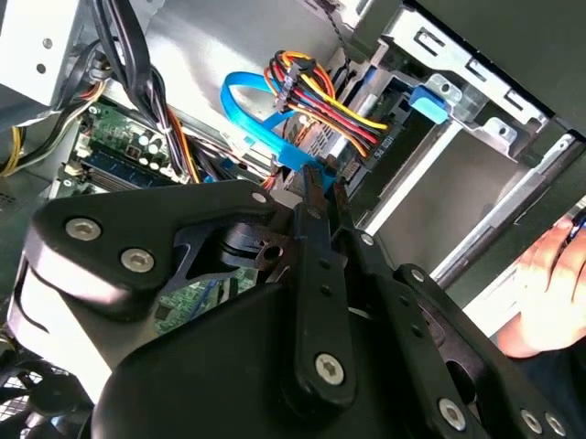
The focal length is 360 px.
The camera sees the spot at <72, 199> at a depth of 3in.
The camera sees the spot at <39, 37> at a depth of 5in.
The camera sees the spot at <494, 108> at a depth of 6in.
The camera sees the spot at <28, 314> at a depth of 3in.
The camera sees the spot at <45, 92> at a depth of 5in.
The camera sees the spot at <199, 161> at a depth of 10in.
